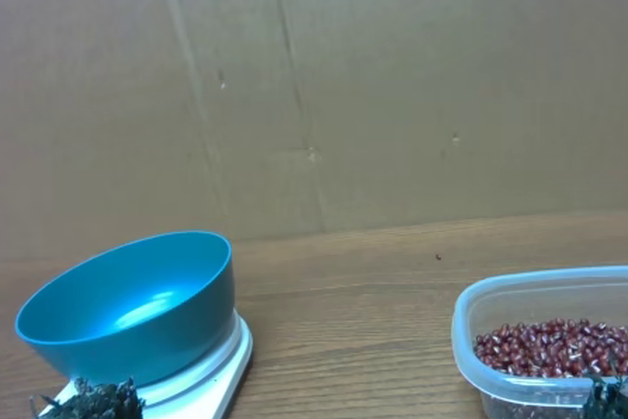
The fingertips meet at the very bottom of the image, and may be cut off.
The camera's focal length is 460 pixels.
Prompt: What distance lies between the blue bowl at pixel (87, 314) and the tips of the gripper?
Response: Approx. 15.8 inches.

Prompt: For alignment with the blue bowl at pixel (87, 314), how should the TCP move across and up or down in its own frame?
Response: Left by 9.9 inches / down by 6.2 inches.

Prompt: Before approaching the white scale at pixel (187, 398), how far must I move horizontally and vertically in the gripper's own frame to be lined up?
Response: Left by 5.3 inches / down by 7.2 inches.

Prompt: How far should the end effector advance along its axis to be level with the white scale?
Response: Approx. 7.6 inches.

